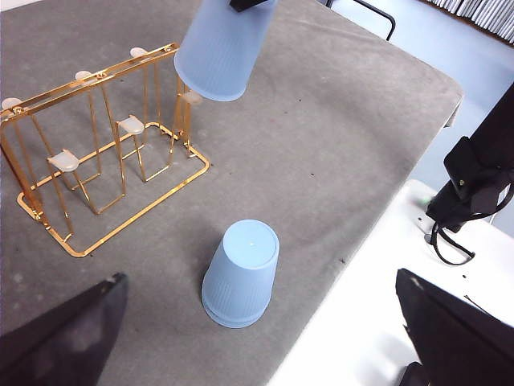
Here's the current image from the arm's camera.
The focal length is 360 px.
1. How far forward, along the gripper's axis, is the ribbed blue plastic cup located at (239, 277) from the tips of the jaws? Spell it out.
Twenty centimetres.
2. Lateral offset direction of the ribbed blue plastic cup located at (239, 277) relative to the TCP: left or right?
Left.
